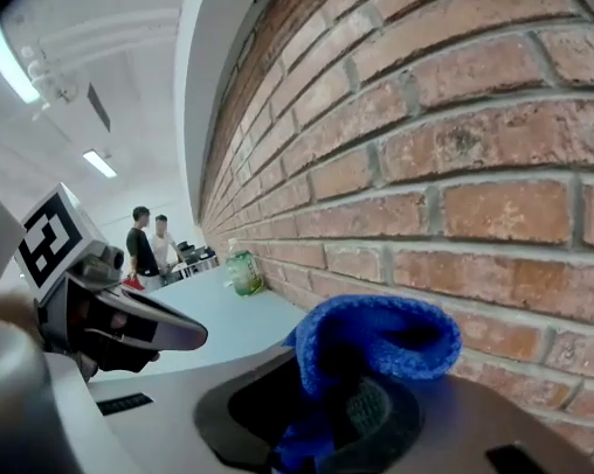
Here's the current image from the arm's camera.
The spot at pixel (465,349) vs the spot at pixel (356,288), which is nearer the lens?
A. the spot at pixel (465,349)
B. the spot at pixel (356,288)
A
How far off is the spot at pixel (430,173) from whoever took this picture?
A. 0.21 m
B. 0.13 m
B
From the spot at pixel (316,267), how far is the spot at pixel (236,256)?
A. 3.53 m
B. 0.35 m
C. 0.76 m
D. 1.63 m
B
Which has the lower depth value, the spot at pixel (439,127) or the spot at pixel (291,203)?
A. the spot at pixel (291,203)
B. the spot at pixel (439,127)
B
